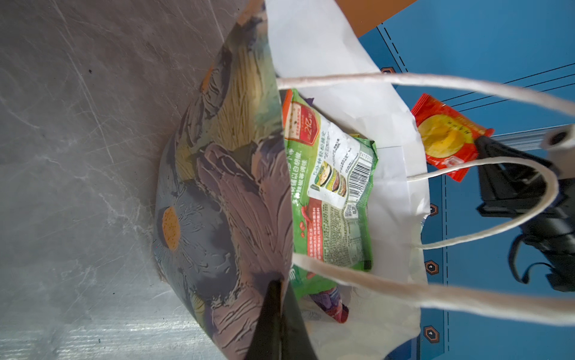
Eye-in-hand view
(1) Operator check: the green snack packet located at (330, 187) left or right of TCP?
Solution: Right.
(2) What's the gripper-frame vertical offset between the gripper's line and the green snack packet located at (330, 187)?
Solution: 0.8 centimeters up.
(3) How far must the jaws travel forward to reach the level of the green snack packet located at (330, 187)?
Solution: 7.9 centimeters.
